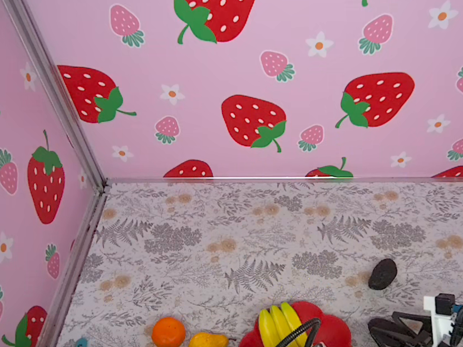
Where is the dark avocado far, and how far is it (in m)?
(383, 273), 0.995 m
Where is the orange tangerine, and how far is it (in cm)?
(168, 333), 87.1 cm
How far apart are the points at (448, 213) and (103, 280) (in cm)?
96.1
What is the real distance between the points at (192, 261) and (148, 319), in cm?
18.4
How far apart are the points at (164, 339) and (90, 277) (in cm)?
30.6
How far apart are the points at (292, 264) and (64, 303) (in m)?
0.584
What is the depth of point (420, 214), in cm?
116.6
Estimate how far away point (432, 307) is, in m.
0.704
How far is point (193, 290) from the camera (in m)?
1.006
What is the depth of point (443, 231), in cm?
112.2
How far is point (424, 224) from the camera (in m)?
1.140
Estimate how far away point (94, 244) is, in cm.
109.3
